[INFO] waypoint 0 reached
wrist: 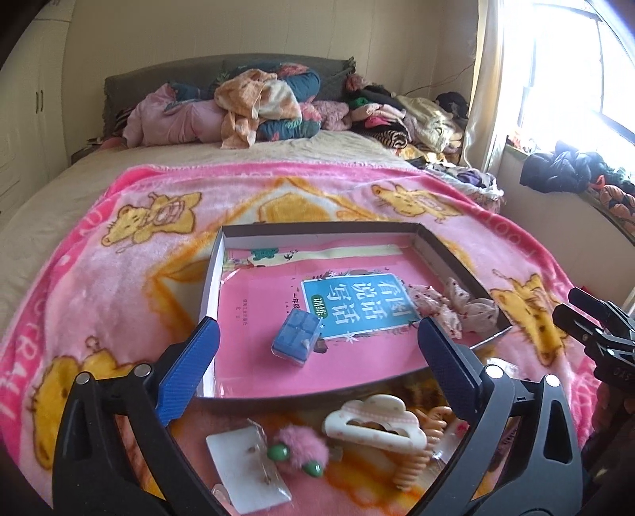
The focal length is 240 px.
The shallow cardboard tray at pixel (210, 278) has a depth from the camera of 228 millimetres.
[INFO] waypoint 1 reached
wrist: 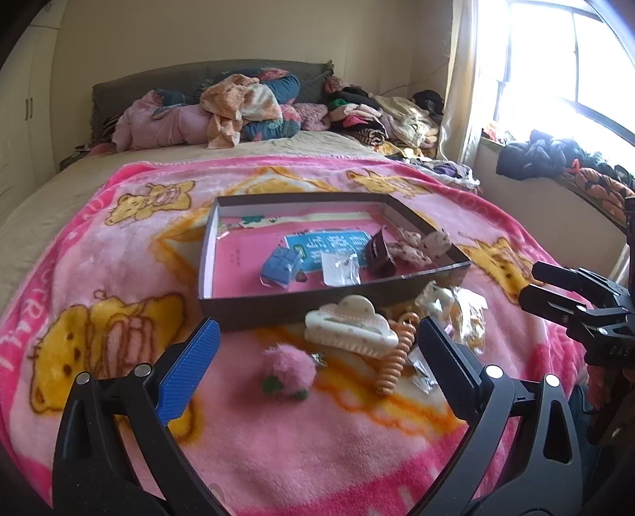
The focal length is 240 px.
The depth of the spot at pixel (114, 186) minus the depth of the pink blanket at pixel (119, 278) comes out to 211 millimetres.
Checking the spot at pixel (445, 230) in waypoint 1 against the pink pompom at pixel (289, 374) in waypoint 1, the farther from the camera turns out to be the spot at pixel (445, 230) in waypoint 1.
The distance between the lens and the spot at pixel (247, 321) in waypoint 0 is 228 millimetres.
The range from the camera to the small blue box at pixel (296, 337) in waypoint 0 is 191 millimetres.
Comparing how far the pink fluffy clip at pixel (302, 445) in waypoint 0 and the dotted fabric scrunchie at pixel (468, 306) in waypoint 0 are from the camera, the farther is the dotted fabric scrunchie.
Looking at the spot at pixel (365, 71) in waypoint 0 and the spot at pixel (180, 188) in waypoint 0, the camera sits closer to the spot at pixel (180, 188) in waypoint 0.
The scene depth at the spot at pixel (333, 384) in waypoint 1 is 169 millimetres.
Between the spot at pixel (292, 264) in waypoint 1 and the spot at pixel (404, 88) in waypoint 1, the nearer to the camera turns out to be the spot at pixel (292, 264) in waypoint 1.
